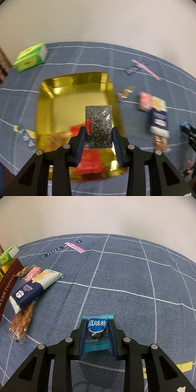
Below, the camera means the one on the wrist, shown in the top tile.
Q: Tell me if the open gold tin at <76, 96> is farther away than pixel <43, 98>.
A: yes
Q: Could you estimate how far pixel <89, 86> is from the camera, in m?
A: 0.26 metres
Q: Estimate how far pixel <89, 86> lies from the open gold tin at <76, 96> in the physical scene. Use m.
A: 0.05 metres
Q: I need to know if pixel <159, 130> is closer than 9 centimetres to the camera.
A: no
